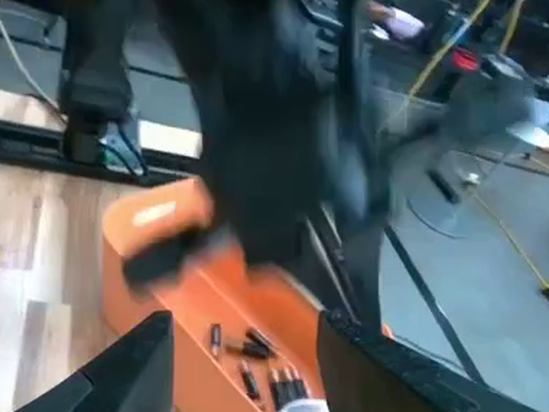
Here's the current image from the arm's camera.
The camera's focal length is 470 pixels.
### Left or right: which way must the jaws travel to line up with the orange bin located at (200, 366)?
left

### Looking at the wrist camera feed, what's the up/down separation between the orange bin located at (200, 366) and the gripper's pointing line (millimeters)? Leave out the unit. Count down as positive.
164

### Distance from the jaw tips to the orange bin located at (200, 366) along the approach axis (millimeters)? Leave out the unit.
224

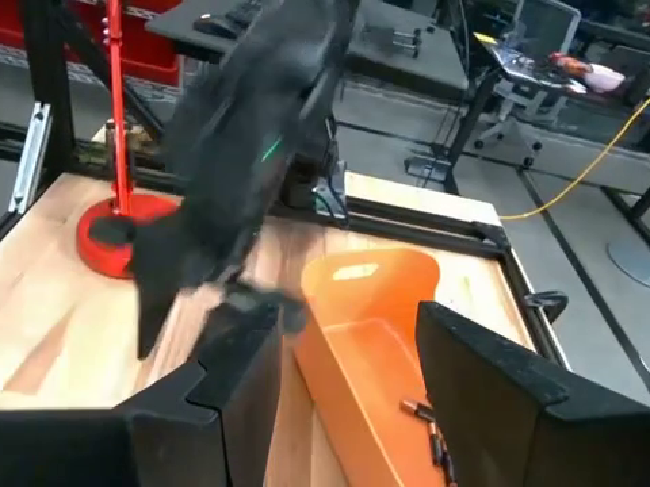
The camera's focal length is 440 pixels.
### Left or right: which way must the jaws travel to line up with the orange bin located at (362, 292)?
right

### Distance from the jaw tips to the orange bin located at (362, 292) along the approach axis (millimeters)? Leave out the unit.
388

